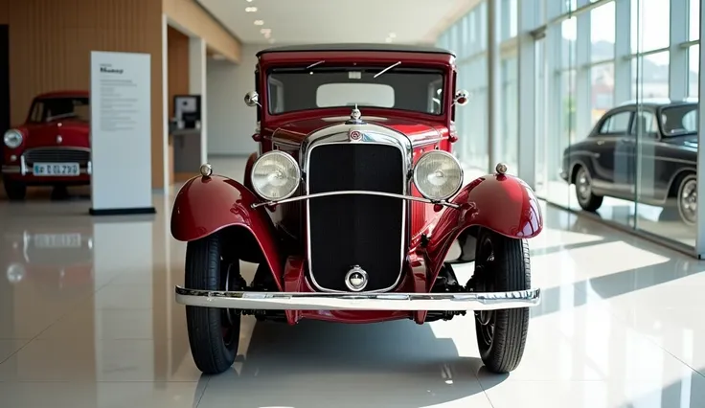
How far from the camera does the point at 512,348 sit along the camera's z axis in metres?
3.58

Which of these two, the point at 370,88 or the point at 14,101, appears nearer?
the point at 370,88

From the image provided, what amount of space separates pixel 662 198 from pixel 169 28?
35.8ft

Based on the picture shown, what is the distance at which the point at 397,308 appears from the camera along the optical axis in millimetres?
3293

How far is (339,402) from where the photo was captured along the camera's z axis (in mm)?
3312

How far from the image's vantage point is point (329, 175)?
11.9ft

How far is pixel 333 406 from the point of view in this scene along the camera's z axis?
3.27m

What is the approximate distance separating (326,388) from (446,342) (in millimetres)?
950

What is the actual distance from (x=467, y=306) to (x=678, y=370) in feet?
3.59

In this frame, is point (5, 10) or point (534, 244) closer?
point (534, 244)

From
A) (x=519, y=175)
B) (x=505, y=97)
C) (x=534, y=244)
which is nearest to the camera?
(x=534, y=244)

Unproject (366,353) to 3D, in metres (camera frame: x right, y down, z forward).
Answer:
(0.06, 0.70, 4.04)

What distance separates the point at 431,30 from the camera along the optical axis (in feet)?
71.8

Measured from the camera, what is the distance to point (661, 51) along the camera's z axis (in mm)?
7531

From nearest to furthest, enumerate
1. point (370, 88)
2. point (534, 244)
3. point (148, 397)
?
point (148, 397), point (370, 88), point (534, 244)

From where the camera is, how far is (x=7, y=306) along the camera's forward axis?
5004 mm

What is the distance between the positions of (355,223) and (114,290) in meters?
2.48

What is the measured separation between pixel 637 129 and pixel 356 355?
5.20 m

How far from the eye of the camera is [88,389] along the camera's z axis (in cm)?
348

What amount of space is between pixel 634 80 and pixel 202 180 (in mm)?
5751

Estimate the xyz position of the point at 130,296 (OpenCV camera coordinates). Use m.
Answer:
(-1.37, 0.57, 5.34)

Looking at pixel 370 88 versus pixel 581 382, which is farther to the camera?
pixel 370 88

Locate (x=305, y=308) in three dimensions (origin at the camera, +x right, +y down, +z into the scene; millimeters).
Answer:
(-181, 400, 3285)
